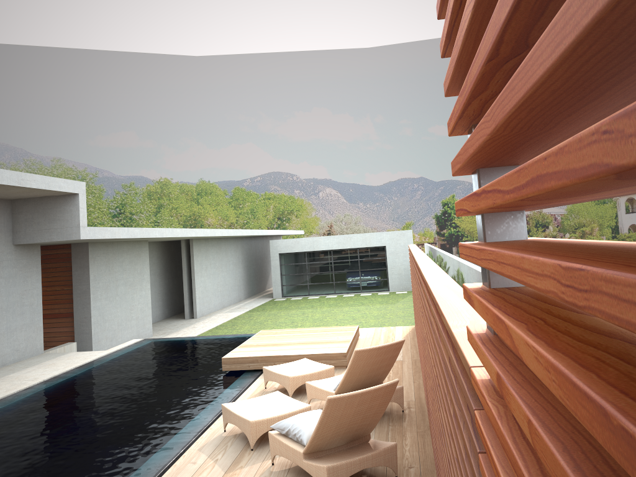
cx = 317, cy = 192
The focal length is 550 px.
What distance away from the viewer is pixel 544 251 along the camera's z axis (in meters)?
0.56

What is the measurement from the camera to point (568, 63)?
15.1 inches

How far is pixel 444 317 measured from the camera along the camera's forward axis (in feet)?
5.95

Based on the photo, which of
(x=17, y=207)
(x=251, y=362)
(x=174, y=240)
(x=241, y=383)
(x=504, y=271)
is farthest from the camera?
(x=174, y=240)

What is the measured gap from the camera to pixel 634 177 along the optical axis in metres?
0.34

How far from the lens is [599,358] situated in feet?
1.50

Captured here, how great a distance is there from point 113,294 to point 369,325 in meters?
7.26

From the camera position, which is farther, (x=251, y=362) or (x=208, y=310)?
(x=208, y=310)

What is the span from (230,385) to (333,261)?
1816 centimetres

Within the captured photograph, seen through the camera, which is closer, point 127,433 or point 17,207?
point 127,433

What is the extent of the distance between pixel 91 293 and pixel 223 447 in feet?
31.3

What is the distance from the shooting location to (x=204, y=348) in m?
11.0

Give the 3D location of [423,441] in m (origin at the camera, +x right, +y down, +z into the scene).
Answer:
(1.02, 2.41, 5.30)

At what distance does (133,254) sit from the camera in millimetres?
16128

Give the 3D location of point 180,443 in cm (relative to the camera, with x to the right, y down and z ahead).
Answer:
(-144, 263, 574)

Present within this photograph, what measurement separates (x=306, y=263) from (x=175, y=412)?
19.4 metres

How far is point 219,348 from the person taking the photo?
10939mm

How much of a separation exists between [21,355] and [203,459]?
7.69 metres

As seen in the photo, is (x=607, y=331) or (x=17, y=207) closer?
(x=607, y=331)

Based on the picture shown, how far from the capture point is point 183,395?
24.9 ft

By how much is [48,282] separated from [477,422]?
49.6ft

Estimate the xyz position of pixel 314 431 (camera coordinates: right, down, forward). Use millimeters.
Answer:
(-27, 1891, 4332)

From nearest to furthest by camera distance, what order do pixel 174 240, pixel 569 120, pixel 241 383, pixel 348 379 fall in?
pixel 569 120
pixel 348 379
pixel 241 383
pixel 174 240
